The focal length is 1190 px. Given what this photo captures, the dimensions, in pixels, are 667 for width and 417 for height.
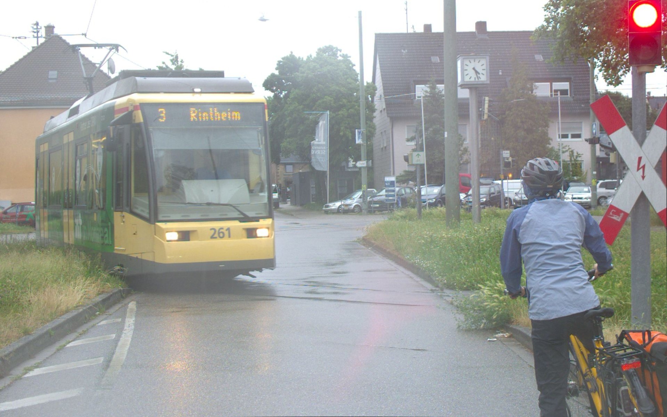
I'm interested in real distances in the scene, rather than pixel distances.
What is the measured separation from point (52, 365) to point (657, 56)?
31.4 metres

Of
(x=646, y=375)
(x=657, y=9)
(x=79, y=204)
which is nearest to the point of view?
(x=646, y=375)

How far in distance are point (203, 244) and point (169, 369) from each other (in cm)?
748

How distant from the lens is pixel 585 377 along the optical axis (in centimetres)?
614

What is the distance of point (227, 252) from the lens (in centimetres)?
1727

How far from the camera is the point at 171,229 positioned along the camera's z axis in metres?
17.2

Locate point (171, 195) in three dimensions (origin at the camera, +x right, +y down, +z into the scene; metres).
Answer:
(-2.57, -0.14, 19.05)

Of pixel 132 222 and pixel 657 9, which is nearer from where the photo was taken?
pixel 132 222

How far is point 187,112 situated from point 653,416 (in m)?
13.3

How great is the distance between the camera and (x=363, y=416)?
7.93m

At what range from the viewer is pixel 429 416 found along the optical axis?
26.0 ft

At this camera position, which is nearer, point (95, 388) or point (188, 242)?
point (95, 388)

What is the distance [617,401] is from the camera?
5.49 meters

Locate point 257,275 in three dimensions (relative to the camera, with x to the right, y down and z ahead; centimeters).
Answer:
(-111, 107, 1804)

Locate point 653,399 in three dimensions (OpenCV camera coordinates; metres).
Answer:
(1.45, 0.87, 5.36)

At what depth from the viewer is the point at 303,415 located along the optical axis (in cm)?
804

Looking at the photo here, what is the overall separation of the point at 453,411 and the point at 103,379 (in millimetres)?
2919

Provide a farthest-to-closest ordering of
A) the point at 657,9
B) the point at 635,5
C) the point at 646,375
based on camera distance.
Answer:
the point at 657,9 → the point at 635,5 → the point at 646,375

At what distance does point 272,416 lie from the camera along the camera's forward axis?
7999mm

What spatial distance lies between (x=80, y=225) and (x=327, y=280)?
35.7ft

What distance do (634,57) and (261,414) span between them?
31391 millimetres

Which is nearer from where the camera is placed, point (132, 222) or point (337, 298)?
point (337, 298)

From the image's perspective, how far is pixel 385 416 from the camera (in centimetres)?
794
